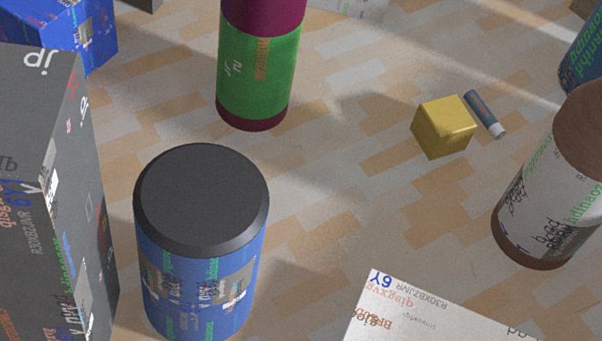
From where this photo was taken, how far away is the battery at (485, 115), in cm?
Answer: 56.1
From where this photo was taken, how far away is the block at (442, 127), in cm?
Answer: 52.0
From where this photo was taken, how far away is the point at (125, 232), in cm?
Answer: 47.8
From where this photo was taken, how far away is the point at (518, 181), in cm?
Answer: 47.4
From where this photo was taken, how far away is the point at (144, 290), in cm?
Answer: 41.1
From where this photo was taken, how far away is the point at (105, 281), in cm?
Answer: 39.9
